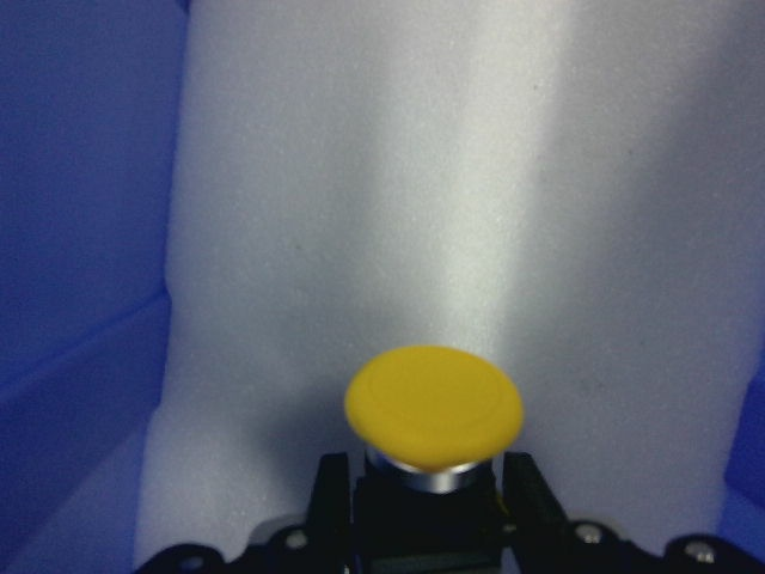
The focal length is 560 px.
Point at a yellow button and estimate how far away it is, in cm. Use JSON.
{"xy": [434, 407], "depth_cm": 13.4}
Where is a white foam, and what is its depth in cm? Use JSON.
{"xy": [519, 184], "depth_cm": 15.5}
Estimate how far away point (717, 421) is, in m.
0.170
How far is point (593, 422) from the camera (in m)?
0.169
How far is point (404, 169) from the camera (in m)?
0.153
